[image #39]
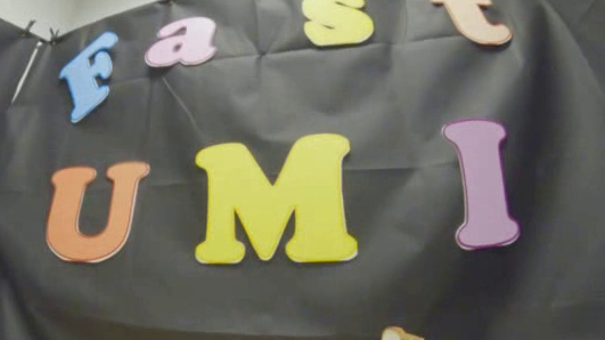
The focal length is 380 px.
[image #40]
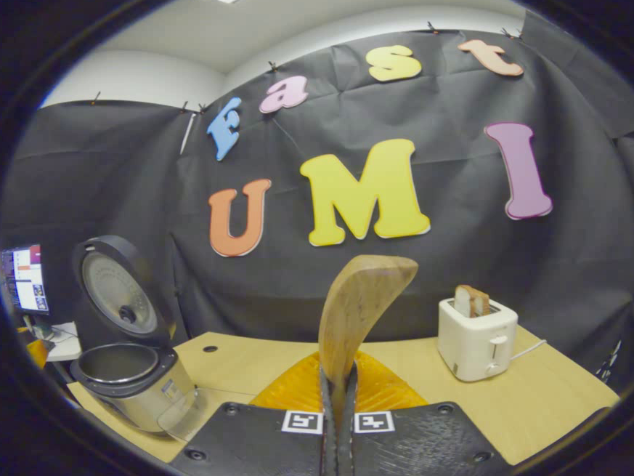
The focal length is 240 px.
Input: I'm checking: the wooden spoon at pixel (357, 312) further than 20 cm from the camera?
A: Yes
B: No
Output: B
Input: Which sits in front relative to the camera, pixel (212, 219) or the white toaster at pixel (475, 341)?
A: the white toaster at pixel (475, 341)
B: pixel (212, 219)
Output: A
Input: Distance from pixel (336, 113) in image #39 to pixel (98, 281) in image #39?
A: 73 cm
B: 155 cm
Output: A
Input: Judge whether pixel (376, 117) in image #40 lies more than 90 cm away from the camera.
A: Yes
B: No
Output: B
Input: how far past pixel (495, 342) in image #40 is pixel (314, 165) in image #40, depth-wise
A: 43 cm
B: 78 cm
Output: A
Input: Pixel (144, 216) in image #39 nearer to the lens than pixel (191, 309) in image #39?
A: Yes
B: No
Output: B
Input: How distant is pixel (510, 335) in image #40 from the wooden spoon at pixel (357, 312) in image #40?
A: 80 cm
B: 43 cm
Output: B
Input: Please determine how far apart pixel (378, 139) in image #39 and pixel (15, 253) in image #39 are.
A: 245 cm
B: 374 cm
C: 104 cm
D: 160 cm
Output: C
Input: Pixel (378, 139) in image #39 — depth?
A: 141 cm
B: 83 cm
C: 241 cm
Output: B
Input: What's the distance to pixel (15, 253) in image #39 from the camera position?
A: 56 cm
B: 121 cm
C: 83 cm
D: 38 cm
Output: C
